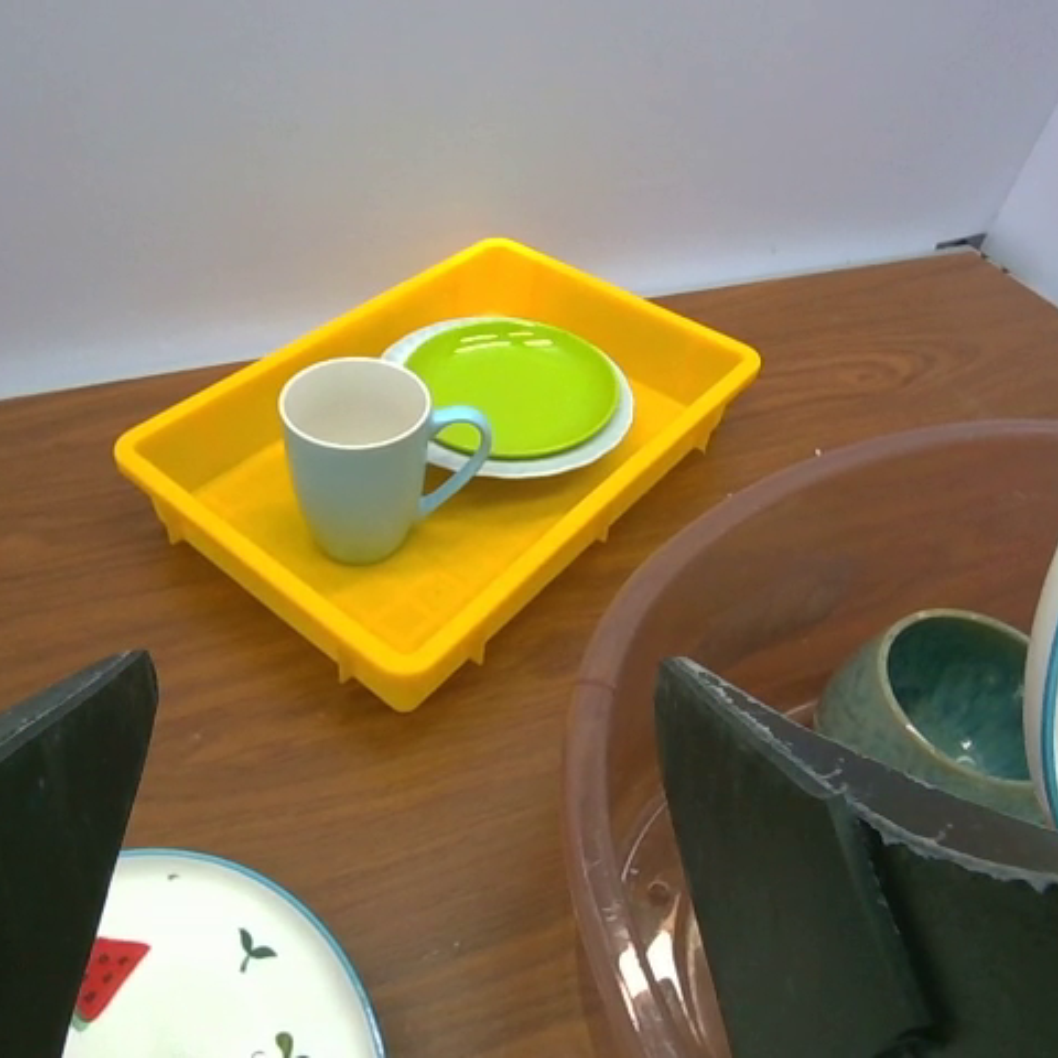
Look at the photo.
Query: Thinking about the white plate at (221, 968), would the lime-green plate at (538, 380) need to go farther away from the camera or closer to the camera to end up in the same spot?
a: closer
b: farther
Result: a
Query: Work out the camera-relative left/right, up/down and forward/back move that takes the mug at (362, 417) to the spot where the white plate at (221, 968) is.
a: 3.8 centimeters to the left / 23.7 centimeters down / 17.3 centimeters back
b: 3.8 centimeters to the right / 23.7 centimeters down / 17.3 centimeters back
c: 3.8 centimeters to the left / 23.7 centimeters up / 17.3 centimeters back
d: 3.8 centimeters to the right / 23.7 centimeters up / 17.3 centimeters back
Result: a
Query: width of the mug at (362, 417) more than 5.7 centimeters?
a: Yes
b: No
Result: a
